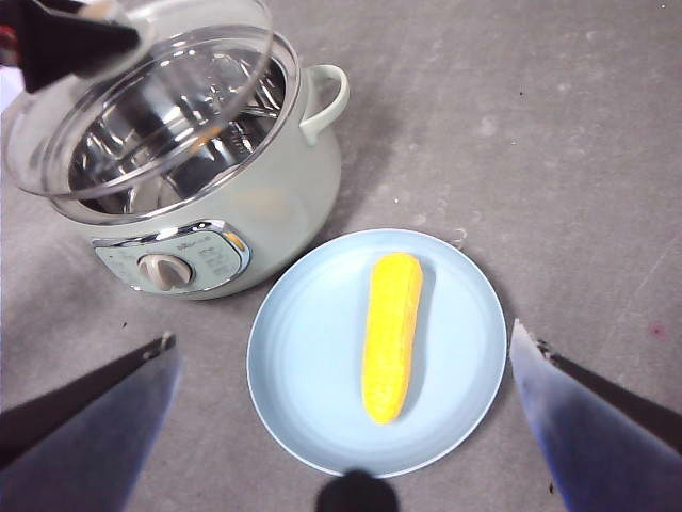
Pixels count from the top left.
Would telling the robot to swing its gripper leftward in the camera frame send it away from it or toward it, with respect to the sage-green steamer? toward it
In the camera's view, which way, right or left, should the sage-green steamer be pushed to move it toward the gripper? right
